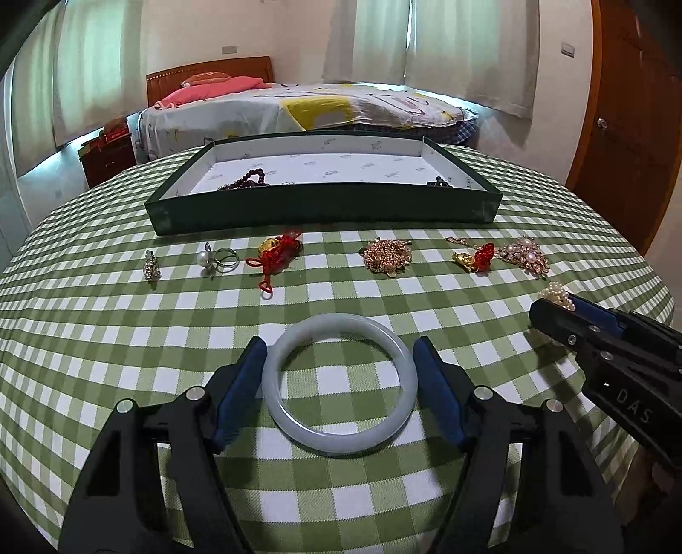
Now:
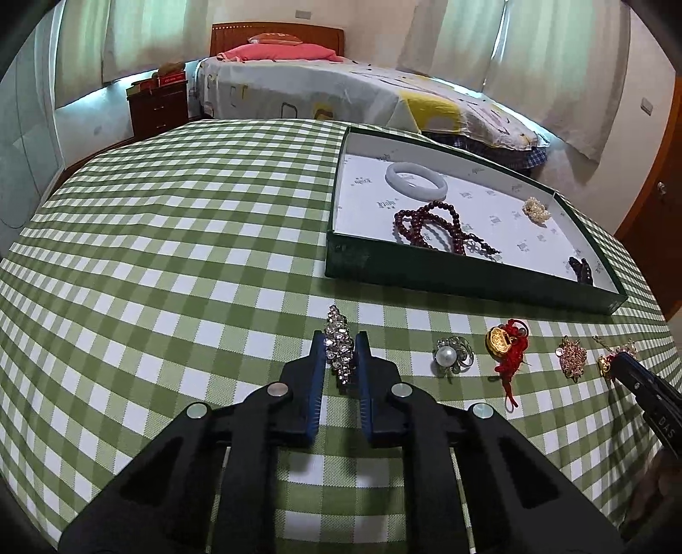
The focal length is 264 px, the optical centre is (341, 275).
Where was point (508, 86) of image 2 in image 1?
[427, 72]
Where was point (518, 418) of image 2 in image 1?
[277, 305]
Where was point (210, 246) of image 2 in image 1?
[107, 239]
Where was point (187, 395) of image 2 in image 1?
[76, 309]
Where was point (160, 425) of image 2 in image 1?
[61, 328]
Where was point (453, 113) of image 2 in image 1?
[342, 106]
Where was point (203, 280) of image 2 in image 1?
[99, 256]
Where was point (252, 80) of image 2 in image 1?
[180, 123]
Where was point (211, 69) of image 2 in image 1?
[150, 119]
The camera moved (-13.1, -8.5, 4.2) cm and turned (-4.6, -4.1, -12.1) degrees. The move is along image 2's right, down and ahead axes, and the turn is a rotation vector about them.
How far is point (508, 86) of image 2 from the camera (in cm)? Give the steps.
Same point in image 1: (427, 72)
Lens distortion: too large to triangulate
Depth by eye ≈ 109.7 cm
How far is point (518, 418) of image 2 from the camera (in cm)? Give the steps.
Same point in image 1: (277, 305)
Lens distortion: too large to triangulate
Depth by eye ≈ 10.9 cm
